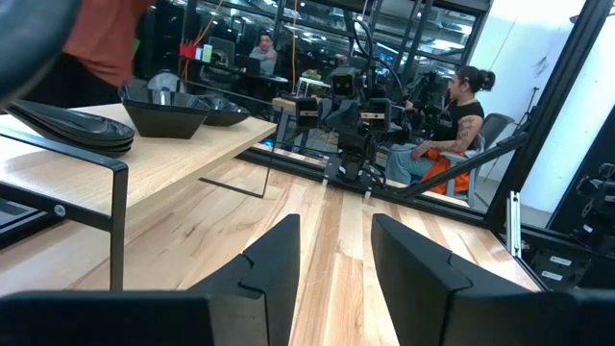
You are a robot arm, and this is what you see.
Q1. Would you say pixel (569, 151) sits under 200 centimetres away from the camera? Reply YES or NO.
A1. NO.

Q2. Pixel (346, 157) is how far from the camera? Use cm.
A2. 75.8

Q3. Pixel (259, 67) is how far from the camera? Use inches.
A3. 139.0

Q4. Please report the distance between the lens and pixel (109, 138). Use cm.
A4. 24.9

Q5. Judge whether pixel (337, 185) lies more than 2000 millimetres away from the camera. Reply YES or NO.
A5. NO.

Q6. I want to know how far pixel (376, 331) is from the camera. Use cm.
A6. 35.3

